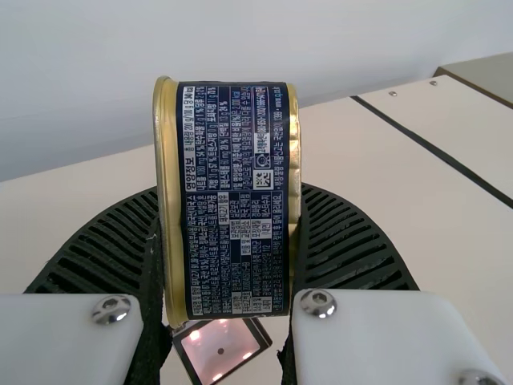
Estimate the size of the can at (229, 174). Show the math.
Real size ≈ 8.0 cm
Opposite edges: (224, 82), (237, 317)
Size in the image = sqrt((237 - 224)^2 + (317 - 82)^2) = 235 px
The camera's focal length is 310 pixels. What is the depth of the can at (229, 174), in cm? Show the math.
Depth = focal length * real size / size in the image = 310 * 8.0 / 235 = 10.6 cm
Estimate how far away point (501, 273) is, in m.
0.313
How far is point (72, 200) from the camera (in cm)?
29.1
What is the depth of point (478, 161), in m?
0.450
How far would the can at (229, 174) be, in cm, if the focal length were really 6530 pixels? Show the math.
Depth = focal length * real size / size in the image = 6530 * 8.0 / 235 = 222.3 cm
